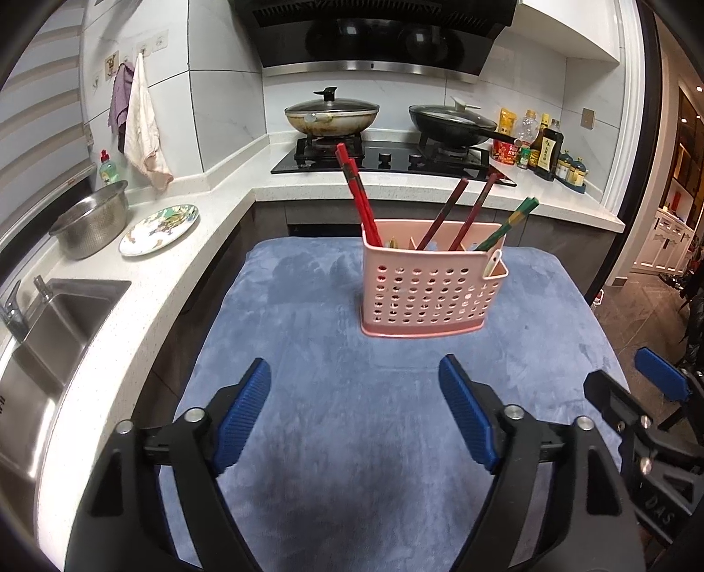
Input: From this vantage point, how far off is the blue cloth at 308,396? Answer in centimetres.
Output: It's about 30.1 cm away.
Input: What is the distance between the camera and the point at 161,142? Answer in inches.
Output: It's 21.1 in away.
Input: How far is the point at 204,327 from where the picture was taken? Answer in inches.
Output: I'd estimate 18.1 in.
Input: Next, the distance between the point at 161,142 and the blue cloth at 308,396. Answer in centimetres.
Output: About 75.2 cm apart.
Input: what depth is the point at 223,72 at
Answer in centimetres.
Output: It's about 57.4 cm away.
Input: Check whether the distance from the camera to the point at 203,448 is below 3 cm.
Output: No.
